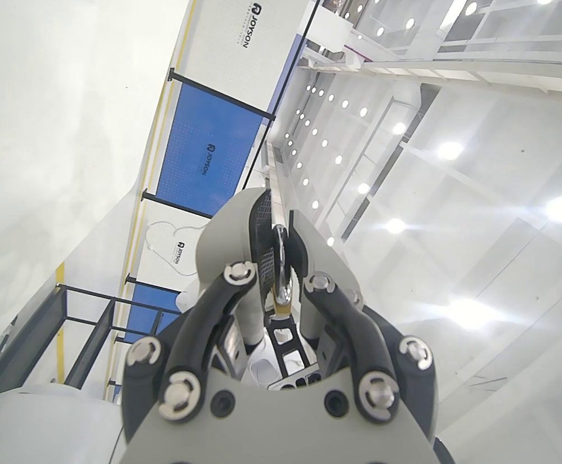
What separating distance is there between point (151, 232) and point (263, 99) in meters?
2.48

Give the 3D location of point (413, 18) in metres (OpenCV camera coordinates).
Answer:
(5.017, -8.041, 9.313)

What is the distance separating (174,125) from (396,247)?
23.634 ft

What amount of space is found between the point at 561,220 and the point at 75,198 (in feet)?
23.57

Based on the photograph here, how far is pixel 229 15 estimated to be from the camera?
243.9 cm

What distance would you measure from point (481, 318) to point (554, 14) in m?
7.19

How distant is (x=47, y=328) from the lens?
1.91 meters

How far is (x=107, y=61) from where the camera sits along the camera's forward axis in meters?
0.28

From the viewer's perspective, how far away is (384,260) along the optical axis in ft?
27.84

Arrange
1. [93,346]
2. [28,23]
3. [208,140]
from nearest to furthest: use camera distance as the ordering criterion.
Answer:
[28,23] → [93,346] → [208,140]

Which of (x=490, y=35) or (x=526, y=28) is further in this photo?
(x=490, y=35)

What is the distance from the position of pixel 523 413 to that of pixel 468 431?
1164 millimetres

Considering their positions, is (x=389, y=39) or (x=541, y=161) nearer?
(x=541, y=161)

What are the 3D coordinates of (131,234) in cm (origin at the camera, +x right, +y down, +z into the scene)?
(-209.5, 3.2, 377.4)

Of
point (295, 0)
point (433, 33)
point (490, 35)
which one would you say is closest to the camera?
point (295, 0)

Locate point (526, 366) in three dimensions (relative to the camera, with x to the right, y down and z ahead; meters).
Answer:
(4.577, 2.517, 4.741)

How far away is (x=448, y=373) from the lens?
5.95 m

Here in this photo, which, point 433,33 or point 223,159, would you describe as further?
point 433,33

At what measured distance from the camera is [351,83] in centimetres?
1246.6

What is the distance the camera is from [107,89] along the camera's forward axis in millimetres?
315

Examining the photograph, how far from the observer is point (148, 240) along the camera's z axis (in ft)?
13.24

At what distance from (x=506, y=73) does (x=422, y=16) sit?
5.78 metres

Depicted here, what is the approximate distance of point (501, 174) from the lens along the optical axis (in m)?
5.93
